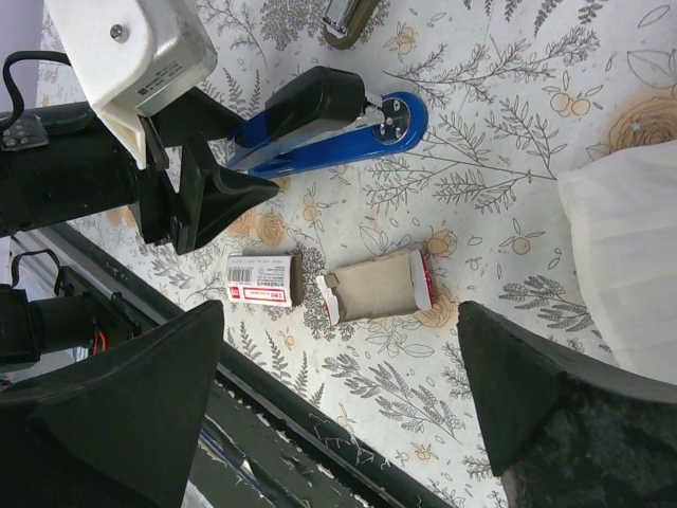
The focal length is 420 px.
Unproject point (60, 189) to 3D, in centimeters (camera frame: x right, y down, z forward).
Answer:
(-13.8, -3.4, 20.1)

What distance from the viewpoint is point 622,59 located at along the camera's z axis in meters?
0.197

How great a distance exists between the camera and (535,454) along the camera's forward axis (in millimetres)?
90

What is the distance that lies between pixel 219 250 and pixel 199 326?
25.9cm

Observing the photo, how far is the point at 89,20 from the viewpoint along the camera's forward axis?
141 millimetres

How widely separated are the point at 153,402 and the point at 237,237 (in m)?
0.273

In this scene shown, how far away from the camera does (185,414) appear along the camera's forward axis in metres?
0.114

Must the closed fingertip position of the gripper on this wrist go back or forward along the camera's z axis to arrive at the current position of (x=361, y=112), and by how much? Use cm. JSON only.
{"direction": "forward", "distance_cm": 7.8}

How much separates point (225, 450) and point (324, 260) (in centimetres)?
21.3

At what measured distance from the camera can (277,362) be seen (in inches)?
13.37

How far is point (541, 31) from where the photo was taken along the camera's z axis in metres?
0.216

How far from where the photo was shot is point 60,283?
1.816ft

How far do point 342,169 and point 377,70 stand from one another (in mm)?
69

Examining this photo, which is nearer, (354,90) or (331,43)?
(354,90)

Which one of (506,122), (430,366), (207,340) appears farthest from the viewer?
(430,366)

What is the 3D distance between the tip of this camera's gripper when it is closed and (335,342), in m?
0.161

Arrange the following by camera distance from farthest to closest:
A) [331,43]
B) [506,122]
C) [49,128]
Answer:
[331,43]
[506,122]
[49,128]

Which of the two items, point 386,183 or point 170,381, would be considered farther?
point 386,183

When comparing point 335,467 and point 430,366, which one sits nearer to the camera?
point 430,366

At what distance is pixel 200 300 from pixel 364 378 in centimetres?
18.7

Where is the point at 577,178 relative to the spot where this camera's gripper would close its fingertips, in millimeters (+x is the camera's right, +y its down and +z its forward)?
(107, -55, 37)

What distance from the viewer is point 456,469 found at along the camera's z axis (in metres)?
0.255

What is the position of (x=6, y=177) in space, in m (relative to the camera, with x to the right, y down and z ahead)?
(-0.153, -0.037, 0.186)

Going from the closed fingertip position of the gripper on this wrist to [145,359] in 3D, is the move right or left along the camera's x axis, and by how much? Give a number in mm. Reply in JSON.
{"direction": "left", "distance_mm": 43}

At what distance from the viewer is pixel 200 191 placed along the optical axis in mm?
208

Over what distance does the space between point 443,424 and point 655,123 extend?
199 mm

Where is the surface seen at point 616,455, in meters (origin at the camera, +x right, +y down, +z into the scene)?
(0.043, 0.031, 0.064)
